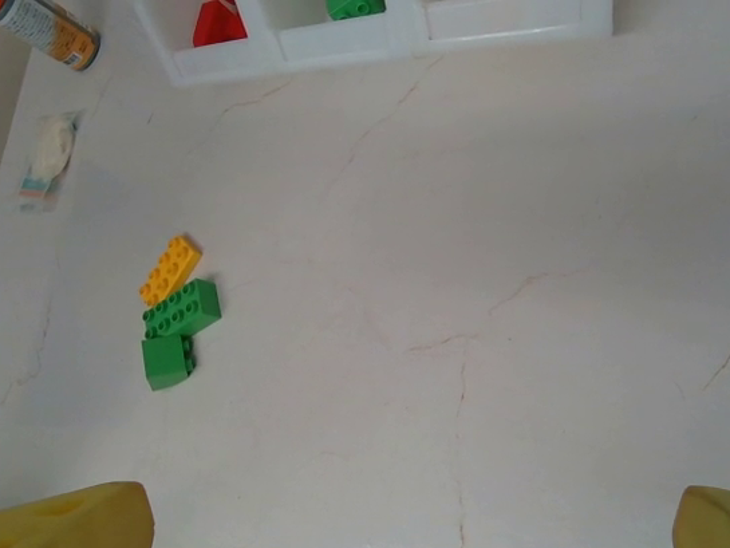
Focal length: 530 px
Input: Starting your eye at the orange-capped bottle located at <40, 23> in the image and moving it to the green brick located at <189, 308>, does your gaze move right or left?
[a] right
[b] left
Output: a
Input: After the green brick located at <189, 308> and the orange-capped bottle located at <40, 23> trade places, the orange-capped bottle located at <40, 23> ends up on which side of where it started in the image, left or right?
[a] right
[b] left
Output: a
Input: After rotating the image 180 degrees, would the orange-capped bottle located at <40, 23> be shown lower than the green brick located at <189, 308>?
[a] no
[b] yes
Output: b
